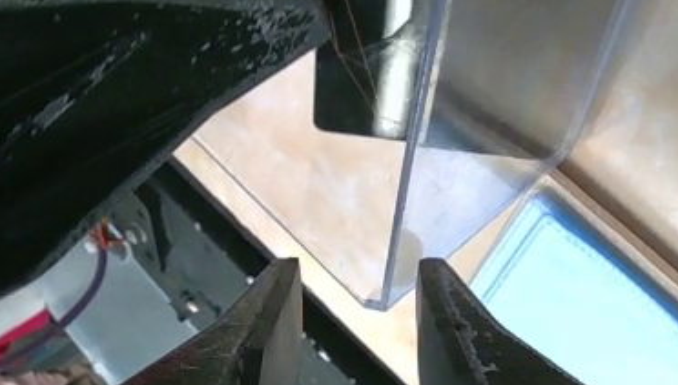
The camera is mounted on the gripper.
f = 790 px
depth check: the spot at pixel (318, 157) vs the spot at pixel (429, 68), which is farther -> The spot at pixel (318, 157) is more distant.
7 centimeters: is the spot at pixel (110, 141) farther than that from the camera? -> Yes.
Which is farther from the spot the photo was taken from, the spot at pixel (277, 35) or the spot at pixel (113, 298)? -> The spot at pixel (113, 298) is deeper.
